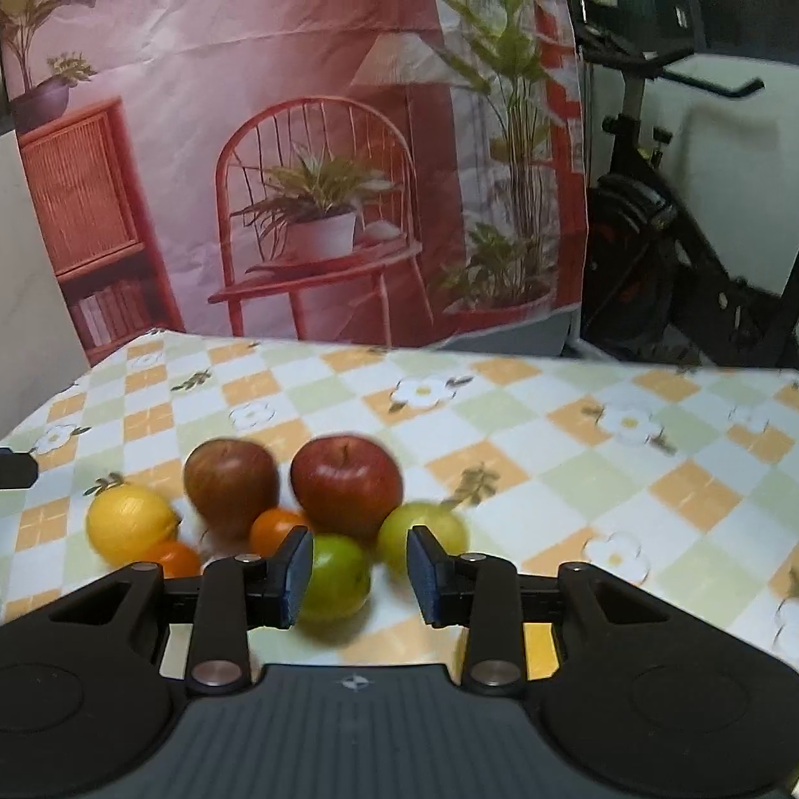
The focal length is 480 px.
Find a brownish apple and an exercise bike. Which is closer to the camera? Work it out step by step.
Brownish apple: at (232, 478), depth ≈ 27.6 cm
Exercise bike: at (653, 271), depth ≈ 101.6 cm
Compare the depths: 27.6 < 101.6
Closer to the camera: brownish apple
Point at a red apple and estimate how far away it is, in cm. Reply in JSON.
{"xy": [345, 481], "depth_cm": 25.8}
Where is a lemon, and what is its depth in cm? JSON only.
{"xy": [130, 518], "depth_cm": 26.4}
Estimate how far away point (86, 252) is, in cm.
74.0
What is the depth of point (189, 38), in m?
0.609
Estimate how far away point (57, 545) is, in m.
0.314
